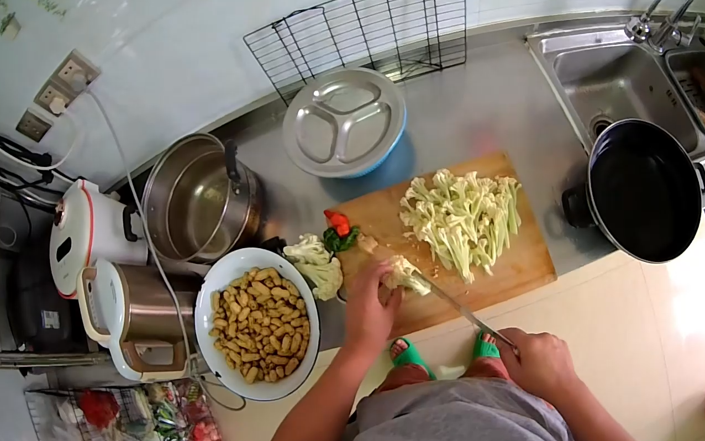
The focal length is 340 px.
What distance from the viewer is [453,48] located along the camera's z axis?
61.7cm

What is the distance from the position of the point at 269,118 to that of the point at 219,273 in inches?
14.13

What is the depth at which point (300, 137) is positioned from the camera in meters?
0.612

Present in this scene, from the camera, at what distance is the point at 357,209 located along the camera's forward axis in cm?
61.7

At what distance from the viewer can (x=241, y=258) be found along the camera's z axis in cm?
61.9

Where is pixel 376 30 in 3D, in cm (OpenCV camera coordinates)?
(2.9, -35.0, 55.8)

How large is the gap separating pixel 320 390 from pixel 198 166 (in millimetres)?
558

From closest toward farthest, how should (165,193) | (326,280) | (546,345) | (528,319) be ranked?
(546,345), (326,280), (165,193), (528,319)

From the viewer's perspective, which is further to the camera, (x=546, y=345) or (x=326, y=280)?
(x=326, y=280)

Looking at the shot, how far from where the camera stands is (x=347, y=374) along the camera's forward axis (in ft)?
1.411

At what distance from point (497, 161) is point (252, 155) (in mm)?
557

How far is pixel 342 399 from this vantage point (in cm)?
40.8

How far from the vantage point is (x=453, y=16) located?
1.756ft

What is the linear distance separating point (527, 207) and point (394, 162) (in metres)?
0.290

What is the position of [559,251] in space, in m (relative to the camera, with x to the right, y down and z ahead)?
(0.393, 0.060, 0.566)

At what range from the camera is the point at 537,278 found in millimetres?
506

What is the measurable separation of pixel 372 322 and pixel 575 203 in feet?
1.248

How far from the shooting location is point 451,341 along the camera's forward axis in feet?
3.891

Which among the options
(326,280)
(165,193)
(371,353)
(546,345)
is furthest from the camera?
(165,193)

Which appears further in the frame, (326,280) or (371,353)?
(326,280)

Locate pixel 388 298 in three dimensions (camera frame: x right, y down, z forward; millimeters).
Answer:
(53, 118, 506)

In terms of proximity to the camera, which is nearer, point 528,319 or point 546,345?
point 546,345

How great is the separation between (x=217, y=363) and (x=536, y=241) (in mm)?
634
